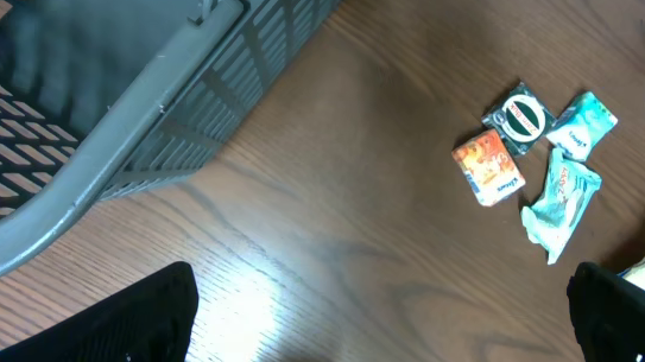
1. How far should the end effector advance along its axis to be level with the basket at column 65, row 166? (in millimeters)
53
2. Current distance from fingertips to the package at column 551, row 217? (in millimeters)
402
3. Estimate the left/right move needed to align the gripper with the basket at column 65, row 166. (in millimeters)
left: 116
